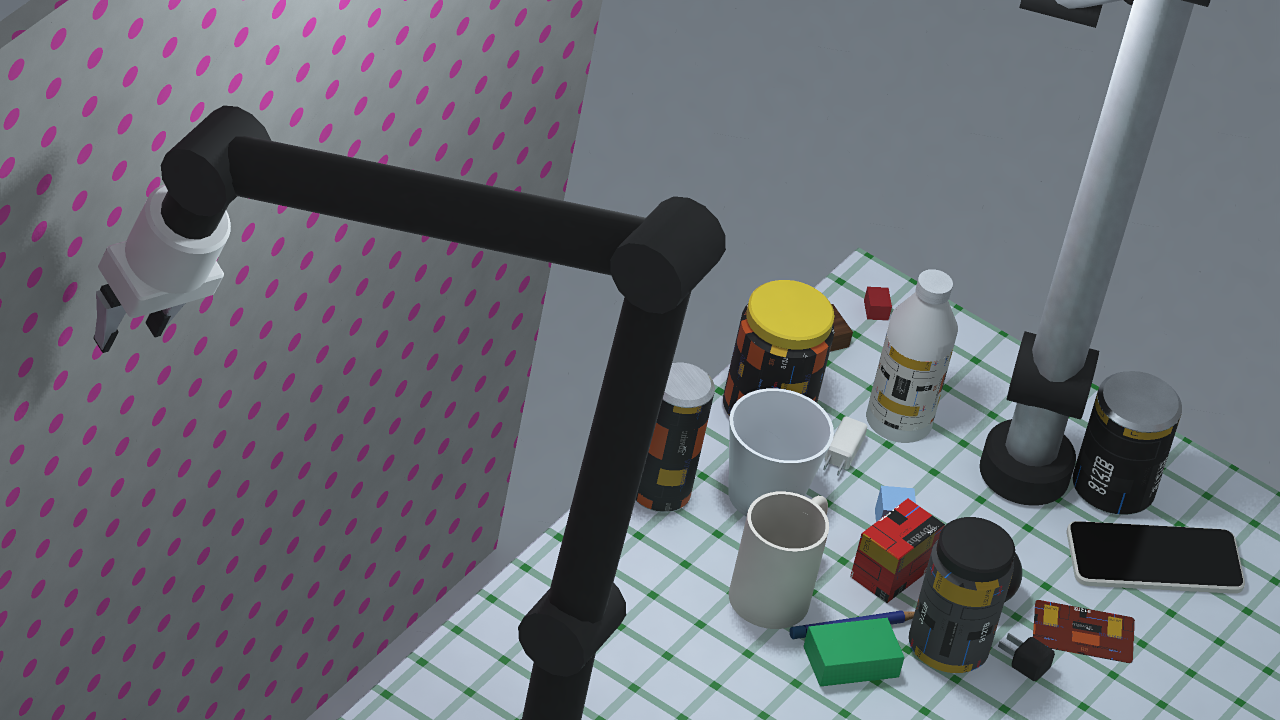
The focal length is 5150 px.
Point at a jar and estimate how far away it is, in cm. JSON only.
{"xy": [781, 342], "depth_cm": 437.8}
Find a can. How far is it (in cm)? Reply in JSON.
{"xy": [677, 439], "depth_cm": 430.6}
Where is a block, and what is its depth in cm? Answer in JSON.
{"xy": [877, 303], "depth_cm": 457.9}
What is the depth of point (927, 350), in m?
4.402
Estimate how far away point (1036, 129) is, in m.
5.799
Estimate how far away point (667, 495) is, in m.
4.352
